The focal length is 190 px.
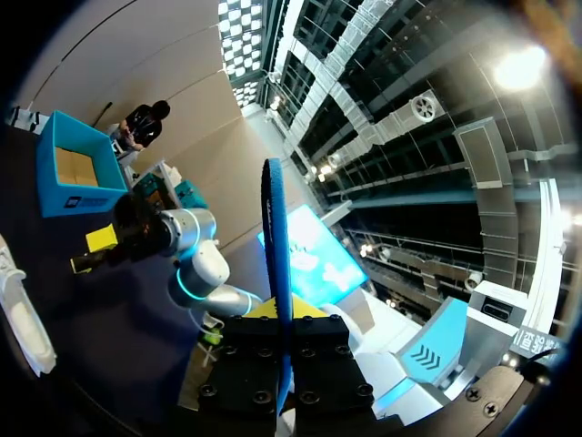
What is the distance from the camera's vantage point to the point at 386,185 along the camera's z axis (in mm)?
5969

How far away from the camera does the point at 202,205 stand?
6.285ft

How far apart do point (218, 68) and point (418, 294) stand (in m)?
8.991

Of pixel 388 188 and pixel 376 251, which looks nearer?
pixel 388 188

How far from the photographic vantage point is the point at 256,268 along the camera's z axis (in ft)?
7.023

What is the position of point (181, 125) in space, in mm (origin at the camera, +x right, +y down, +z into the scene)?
(-1383, -1252, 1951)

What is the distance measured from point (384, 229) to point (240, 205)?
654.6 centimetres

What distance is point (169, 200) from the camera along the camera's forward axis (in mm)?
1856

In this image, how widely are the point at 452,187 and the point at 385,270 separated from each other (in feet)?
17.538

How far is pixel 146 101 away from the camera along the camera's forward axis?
4.609 feet

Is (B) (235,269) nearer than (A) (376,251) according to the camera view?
Yes

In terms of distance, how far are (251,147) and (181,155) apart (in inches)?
38.86

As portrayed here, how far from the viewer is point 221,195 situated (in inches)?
88.06

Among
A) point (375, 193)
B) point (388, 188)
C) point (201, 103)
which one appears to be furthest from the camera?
point (375, 193)

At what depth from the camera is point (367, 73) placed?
3539mm

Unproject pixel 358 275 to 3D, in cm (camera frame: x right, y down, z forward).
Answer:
(63.7, 48.1, 164.8)

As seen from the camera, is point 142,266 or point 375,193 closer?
point 142,266

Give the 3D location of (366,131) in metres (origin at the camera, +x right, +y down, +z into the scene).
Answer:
(2.040, -2.438, 4.434)

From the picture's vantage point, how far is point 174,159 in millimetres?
2191

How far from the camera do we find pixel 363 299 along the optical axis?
7.282 ft

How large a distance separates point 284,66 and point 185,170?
18.676ft

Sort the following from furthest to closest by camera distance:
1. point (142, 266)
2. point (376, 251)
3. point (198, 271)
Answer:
1. point (376, 251)
2. point (142, 266)
3. point (198, 271)

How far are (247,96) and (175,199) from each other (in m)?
7.607
